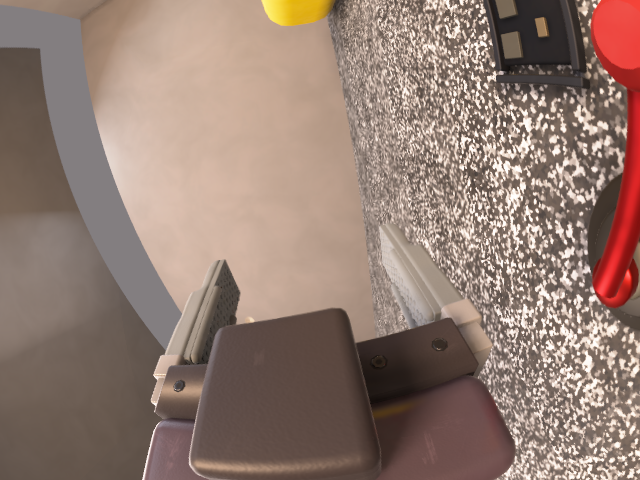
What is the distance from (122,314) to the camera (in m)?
1.991

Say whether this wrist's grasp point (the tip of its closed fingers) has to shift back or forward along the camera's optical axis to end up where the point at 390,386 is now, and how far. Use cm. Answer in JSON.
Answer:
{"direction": "back", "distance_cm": 10.2}

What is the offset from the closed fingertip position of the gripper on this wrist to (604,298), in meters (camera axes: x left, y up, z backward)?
(-0.146, -0.015, 0.090)

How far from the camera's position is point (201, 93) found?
1.345 metres

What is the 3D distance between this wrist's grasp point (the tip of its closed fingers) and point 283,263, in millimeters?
1859

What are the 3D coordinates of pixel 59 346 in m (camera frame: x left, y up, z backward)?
(1.975, -0.807, -1.123)

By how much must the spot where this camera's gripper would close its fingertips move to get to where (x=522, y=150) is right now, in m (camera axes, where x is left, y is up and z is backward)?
(-0.201, 0.098, -0.026)

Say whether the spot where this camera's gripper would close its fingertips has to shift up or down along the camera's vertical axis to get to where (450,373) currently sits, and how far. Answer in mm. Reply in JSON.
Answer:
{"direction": "down", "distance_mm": 21}

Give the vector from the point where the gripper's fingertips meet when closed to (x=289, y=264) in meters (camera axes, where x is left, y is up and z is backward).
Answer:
(0.228, -0.177, -1.840)

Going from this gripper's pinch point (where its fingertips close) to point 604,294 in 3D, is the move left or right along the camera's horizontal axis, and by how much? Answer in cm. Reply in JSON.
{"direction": "right", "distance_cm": 13.4}

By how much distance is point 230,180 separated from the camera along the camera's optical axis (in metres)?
1.644

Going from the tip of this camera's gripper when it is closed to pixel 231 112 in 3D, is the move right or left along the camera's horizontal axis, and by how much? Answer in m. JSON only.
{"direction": "left", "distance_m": 0.549}

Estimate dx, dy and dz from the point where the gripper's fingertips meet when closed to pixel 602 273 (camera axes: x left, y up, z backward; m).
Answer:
(-0.131, -0.001, 0.094)

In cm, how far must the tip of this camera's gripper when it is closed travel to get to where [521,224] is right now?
22.5

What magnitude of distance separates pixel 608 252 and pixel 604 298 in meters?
0.030

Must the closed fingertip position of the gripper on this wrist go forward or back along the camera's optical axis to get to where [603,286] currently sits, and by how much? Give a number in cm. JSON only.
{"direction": "back", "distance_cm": 9.5}

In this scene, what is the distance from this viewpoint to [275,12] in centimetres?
54.1

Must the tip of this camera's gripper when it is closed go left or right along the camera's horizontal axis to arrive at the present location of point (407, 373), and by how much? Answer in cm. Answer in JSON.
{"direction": "right", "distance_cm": 3.1}
